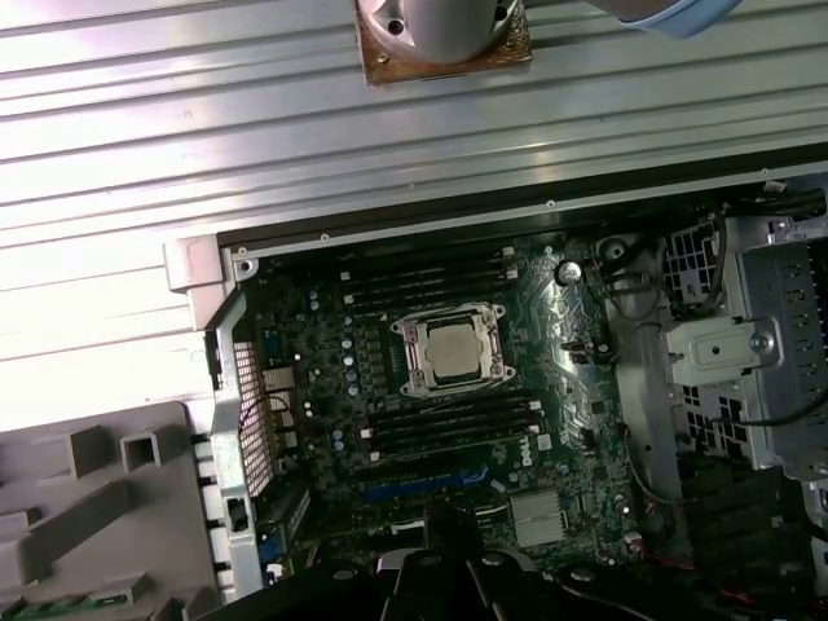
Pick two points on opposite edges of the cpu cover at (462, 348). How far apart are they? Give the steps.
True size ≈ 8.2 cm
Opposite edges: (406, 358), (498, 342)
Size in the image = √((498 − 406)² + (358 − 342)²) = 93 px
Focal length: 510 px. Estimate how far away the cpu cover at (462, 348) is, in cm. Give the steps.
Depth = focal length × true size / size in the image = 510 × 8.2 / 93 = 45.0 cm
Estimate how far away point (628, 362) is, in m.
0.47
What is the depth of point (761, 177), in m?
0.32
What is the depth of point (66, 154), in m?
0.47
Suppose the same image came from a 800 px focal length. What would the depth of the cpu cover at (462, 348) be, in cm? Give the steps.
Depth = focal length × true size / size in the image = 800 × 8.2 / 93 = 70.5 cm
